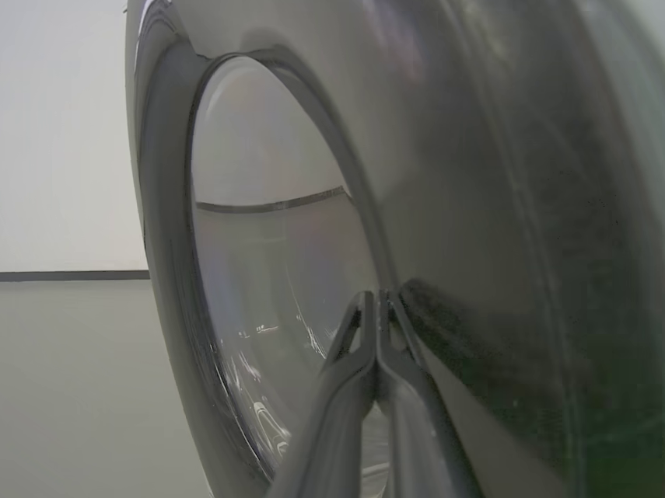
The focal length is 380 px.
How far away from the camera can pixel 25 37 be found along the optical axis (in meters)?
1.131

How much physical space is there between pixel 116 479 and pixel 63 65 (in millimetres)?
1162

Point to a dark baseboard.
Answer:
[5,276]

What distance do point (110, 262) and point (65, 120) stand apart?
0.476 metres

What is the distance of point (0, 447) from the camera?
0.717 m

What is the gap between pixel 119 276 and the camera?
4.539 ft

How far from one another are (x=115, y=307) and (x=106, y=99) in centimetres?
65.1

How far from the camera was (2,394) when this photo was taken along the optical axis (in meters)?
0.850

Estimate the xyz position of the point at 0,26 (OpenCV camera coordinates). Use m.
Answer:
(-0.963, -0.648, 1.111)

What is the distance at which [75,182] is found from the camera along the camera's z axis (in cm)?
126.8

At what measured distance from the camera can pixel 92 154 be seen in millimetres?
1253

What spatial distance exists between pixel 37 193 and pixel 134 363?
721 mm

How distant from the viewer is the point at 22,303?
1.281 metres

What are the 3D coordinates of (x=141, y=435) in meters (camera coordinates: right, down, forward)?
(-0.355, 0.350, 0.739)

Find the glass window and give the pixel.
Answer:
[270,233]

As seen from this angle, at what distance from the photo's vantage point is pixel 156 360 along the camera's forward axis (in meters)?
0.954
